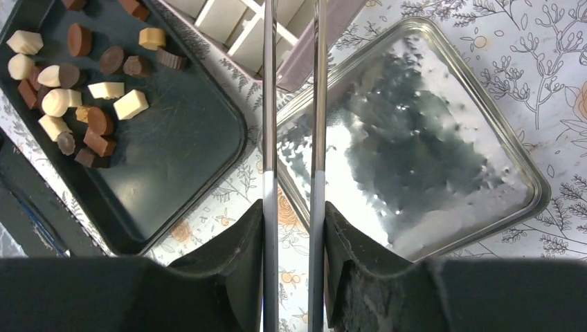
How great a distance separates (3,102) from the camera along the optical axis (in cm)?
43.3

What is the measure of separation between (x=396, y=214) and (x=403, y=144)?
0.204 ft

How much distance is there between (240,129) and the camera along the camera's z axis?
285 millimetres

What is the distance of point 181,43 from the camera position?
0.965ft

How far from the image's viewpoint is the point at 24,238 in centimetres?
44.4

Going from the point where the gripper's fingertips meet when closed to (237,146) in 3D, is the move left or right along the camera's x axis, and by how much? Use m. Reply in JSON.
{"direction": "left", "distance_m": 0.060}

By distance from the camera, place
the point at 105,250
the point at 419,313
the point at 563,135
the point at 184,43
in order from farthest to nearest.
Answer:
the point at 105,250
the point at 184,43
the point at 563,135
the point at 419,313

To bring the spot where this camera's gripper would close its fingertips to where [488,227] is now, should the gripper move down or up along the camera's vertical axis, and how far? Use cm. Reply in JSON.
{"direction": "down", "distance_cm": 3.0}

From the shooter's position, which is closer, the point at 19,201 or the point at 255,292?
the point at 255,292

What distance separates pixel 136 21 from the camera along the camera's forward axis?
34.0 centimetres

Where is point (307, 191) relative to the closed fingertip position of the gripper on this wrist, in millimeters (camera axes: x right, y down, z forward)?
(12, 3, 143)

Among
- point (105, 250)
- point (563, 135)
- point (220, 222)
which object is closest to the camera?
point (563, 135)

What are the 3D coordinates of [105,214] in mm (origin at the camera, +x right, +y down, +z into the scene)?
(-239, 57, 372)

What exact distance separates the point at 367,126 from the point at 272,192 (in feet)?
0.569

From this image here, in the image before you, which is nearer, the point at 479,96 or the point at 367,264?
the point at 367,264

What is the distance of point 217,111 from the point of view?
0.318 m

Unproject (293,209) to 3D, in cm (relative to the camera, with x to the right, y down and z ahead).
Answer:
(-0.3, 4.1, 30.2)

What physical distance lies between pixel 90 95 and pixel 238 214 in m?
0.246

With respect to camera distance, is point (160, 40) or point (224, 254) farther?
point (160, 40)

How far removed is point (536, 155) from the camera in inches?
9.08

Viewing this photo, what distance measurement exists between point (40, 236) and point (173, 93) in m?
0.311

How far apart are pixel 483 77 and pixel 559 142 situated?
0.245 ft

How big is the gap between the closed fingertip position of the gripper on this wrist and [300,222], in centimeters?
15.5

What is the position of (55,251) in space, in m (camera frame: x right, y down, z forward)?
(-0.346, 0.118, 0.424)

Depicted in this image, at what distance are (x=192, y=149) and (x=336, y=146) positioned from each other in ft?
0.530

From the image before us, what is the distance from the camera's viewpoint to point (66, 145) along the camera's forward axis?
37.2 cm

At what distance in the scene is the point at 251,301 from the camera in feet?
0.265
